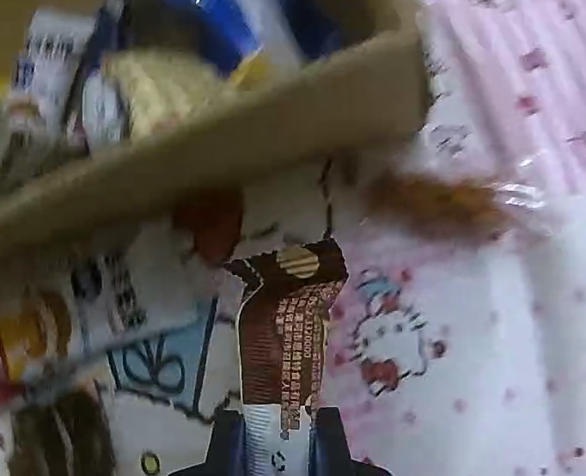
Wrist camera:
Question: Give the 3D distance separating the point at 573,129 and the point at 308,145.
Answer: Just about 8.8 centimeters.

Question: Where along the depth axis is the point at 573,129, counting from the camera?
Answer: Roughly 15.6 centimeters from the viewpoint.

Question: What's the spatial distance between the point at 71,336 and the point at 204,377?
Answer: The distance is about 5.3 centimeters.

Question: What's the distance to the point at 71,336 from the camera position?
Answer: The camera is 18.2 centimeters from the point at 71,336.

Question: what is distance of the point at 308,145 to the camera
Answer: 15.4 centimeters.

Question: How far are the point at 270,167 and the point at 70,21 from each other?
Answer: ~12.4 centimeters

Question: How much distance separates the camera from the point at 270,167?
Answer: It's roughly 17.2 centimeters from the lens.

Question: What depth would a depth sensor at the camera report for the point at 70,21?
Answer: It's about 20.9 centimeters away.

